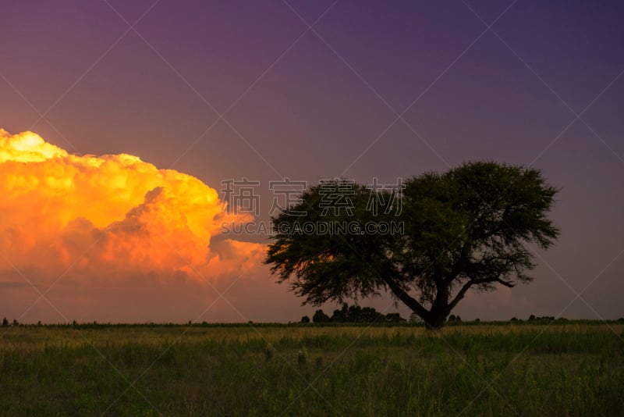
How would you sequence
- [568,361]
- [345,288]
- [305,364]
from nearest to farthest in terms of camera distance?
[305,364], [568,361], [345,288]

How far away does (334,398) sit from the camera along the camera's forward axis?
1040 centimetres

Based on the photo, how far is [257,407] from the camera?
10.1 meters

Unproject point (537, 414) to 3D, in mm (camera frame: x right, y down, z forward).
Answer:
(3617, 3292, 9227)

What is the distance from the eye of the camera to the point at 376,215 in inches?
1251

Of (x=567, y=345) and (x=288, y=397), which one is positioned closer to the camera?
(x=288, y=397)

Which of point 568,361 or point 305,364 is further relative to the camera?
point 568,361

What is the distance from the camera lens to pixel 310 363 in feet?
47.9

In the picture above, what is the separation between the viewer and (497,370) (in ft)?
41.5

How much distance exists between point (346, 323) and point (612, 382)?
39.3m

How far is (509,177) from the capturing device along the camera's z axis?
33938 millimetres

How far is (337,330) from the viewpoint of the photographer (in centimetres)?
3231

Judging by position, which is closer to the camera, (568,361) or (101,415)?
(101,415)

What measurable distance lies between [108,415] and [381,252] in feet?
78.1

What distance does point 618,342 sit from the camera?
19359 mm

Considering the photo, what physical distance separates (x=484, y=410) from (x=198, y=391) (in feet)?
17.8

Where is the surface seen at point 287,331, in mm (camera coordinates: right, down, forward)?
(-1339, 6696, 31391)

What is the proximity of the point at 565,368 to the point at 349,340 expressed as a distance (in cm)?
806

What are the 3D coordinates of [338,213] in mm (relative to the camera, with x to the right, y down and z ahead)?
(1482, 287, 32656)

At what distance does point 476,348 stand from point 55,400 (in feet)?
39.6

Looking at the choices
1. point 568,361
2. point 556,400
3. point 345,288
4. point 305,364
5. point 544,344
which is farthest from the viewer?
point 345,288

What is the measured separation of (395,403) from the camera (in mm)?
10211

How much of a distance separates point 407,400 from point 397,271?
76.8 ft
